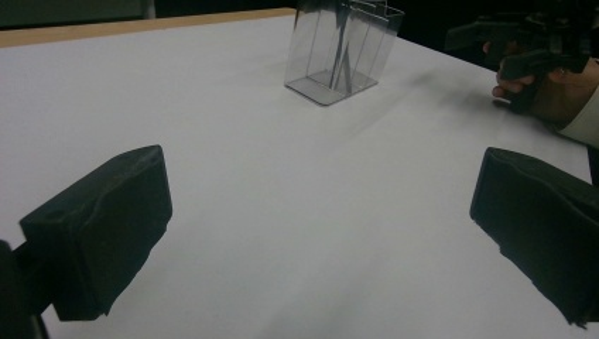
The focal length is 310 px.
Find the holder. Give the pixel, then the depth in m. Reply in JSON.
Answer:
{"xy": [339, 50], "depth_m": 0.284}

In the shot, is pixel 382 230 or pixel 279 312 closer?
pixel 279 312

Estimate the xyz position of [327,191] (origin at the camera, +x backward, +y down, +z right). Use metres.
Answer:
(-0.221, 0.015, 0.020)

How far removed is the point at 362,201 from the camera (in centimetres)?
21.9

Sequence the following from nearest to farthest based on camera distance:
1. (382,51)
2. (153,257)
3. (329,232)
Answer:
(153,257) < (329,232) < (382,51)

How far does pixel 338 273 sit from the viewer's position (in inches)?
6.68

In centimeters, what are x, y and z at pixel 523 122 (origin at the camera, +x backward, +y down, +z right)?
(-39.4, -6.2, 29.0)

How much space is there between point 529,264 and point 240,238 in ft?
0.46

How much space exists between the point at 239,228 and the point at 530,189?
0.15m

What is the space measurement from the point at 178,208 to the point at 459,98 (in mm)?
394

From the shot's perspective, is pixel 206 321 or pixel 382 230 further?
pixel 382 230

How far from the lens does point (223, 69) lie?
1.139 ft

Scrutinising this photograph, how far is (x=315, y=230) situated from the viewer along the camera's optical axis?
0.19 m

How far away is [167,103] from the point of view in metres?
0.27

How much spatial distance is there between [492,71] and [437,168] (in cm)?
41.1

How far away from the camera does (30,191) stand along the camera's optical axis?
173 mm

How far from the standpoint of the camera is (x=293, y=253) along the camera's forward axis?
174 millimetres

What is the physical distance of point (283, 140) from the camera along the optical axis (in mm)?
260
